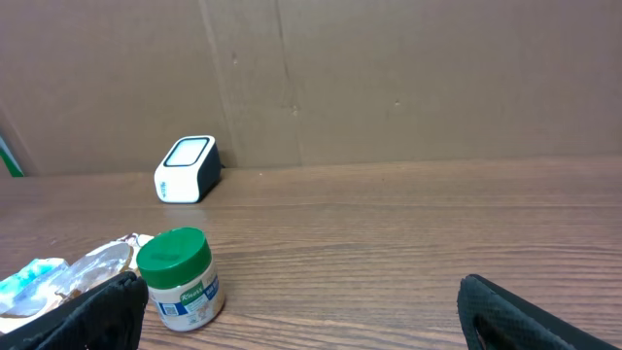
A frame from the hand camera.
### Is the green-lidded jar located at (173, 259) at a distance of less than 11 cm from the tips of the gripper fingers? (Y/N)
N

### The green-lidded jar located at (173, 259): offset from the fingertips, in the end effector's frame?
12.5 cm to the left / 12.1 cm down / 15.8 cm forward

